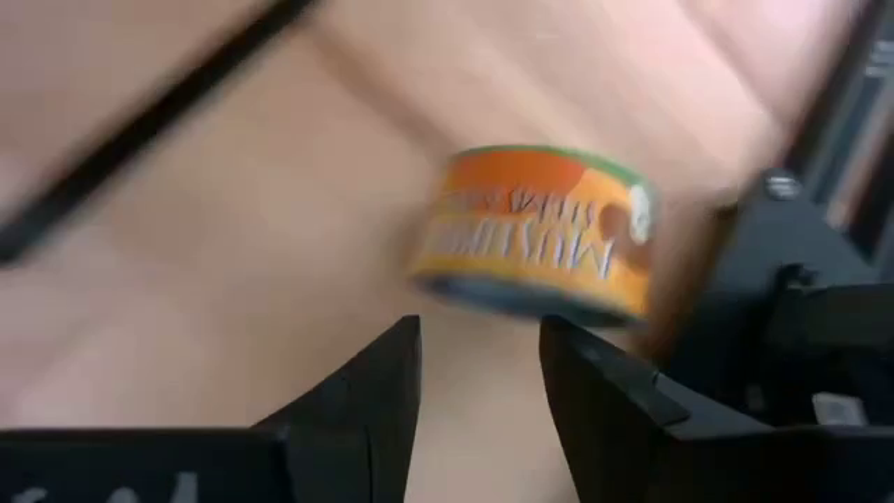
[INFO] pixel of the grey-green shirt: not found
[INFO] pixel of the orange-labelled can: (538,229)
